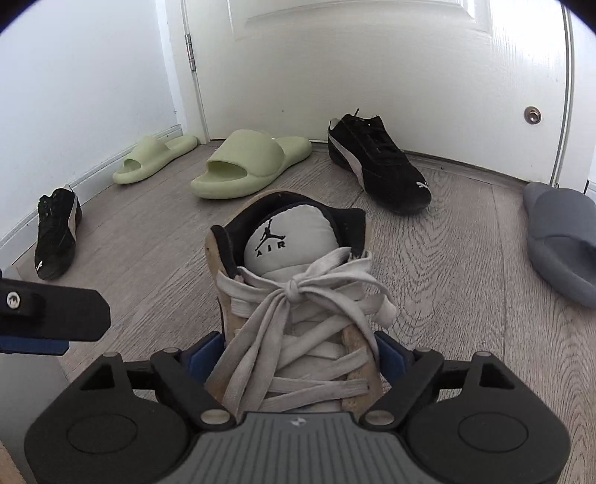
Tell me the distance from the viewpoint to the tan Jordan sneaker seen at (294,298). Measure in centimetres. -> 11.2cm.
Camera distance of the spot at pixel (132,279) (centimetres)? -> Estimated at 28.6cm.
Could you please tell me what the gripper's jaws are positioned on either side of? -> A lace-up sneaker
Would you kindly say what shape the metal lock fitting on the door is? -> Round
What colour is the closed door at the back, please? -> White
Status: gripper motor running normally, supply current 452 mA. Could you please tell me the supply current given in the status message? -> The supply current is 452 mA.
